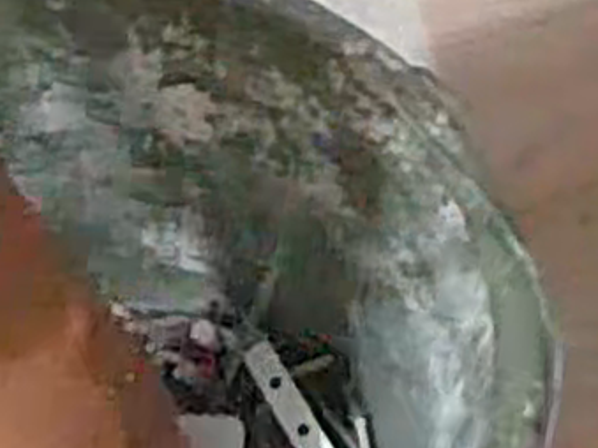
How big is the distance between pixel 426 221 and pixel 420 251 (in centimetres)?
1.3

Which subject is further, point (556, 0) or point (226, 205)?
point (556, 0)

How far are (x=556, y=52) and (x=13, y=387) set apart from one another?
273 millimetres

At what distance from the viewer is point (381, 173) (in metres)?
0.367

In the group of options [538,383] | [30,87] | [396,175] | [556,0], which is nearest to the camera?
[538,383]

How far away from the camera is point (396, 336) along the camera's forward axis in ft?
1.338

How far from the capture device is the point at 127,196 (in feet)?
1.497

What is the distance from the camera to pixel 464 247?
0.341 metres

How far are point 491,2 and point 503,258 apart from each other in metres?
0.251

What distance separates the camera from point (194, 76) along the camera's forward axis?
400 mm

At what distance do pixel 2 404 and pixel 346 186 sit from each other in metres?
0.110

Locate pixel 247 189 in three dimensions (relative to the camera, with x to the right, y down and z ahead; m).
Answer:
(-0.016, -0.011, 0.428)

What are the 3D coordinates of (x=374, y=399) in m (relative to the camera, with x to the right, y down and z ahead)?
(0.024, 0.054, 0.435)

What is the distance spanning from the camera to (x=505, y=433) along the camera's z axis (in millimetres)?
318

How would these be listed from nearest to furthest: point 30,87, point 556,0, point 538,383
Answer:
point 538,383 → point 30,87 → point 556,0

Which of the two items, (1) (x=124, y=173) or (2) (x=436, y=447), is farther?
(1) (x=124, y=173)

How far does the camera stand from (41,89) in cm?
41.3

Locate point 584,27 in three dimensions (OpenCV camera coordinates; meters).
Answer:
(0.114, -0.078, 0.544)

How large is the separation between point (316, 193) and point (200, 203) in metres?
0.055

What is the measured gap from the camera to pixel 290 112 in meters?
0.388

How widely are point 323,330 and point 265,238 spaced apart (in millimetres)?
35

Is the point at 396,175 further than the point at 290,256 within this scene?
No

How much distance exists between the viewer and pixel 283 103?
0.387 metres
